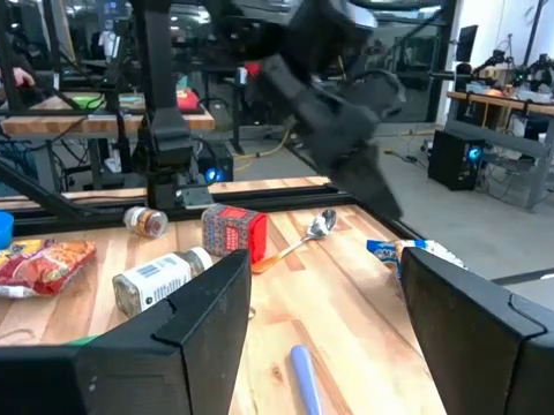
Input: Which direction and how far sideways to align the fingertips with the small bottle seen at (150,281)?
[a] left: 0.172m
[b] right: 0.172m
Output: [a]
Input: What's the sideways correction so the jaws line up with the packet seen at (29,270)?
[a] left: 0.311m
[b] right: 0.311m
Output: [a]
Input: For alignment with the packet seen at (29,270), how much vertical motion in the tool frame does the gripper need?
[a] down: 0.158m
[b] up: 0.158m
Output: [a]
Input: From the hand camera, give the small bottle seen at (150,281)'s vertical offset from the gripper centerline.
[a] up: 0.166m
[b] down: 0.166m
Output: [b]
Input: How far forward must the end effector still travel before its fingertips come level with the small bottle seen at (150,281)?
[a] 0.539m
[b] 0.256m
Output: [b]
